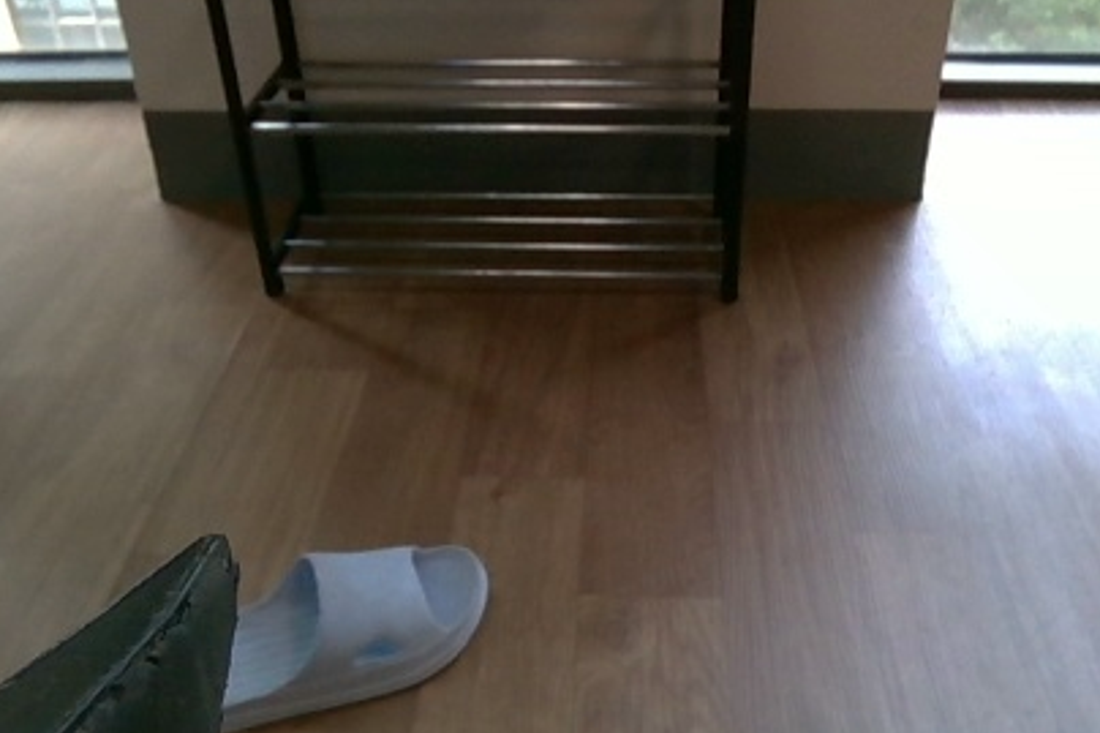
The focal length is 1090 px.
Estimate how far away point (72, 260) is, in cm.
117.9
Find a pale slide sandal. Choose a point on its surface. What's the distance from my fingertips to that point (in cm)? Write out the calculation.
Where the fingertips would meet: pixel (684, 576), depth ~ 10.0 cm
Pale slide sandal: pixel (360, 625), depth ~ 70.3 cm
Ahead = object depth - fingertip depth = 70.3 - 10.0 = 60.3 cm
Right of the fingertips ~ -16.3 cm
Down from the fingertips ~ 16.8 cm
Distance = sqrt(ahead**2 + right**2 + down**2) = sqrt(60.3**2 + (-16.3)**2 + 16.8**2) = 64.7 cm
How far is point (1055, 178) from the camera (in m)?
1.347
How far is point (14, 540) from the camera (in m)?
0.816
